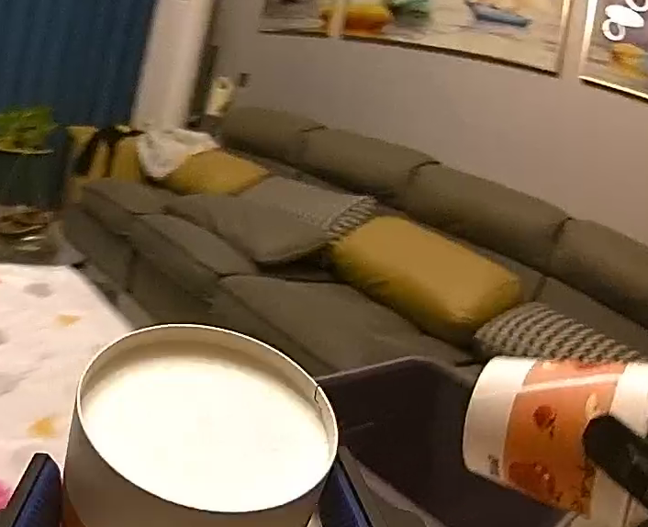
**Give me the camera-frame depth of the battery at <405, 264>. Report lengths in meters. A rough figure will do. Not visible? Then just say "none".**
none

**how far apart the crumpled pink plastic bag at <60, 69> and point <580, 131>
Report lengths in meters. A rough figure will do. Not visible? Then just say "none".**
none

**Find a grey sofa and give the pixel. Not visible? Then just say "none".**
<486, 211>

